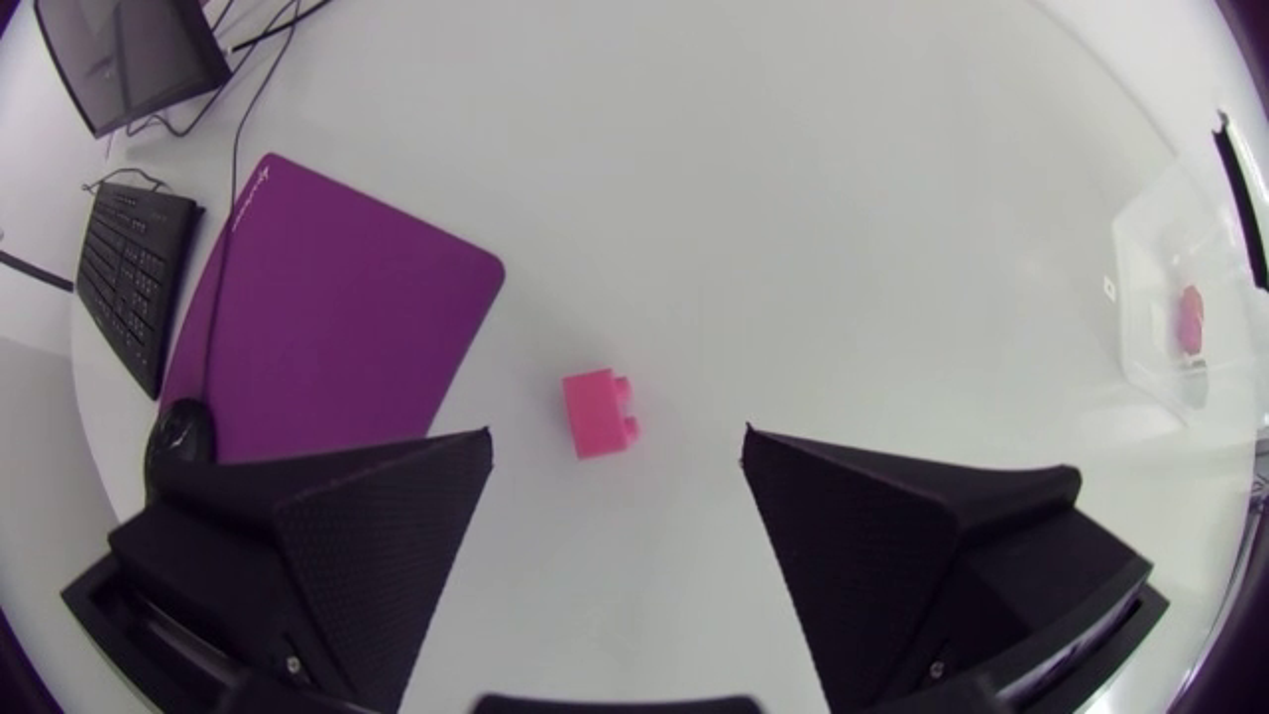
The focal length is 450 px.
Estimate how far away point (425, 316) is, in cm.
21.1
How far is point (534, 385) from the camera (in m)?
0.200
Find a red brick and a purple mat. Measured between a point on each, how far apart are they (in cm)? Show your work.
Red brick: pixel (597, 413), depth ≈ 16.5 cm
Purple mat: pixel (326, 316), depth ≈ 21.8 cm
Difference in the image plane ≈ 16.2 cm
Depth difference = 21.8 − 16.5 = 5.3 cm
Total distance = √(difference in the image plane² + depth difference²) = √(16.2² + 5.3²) = 17.0 cm
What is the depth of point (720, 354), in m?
0.196
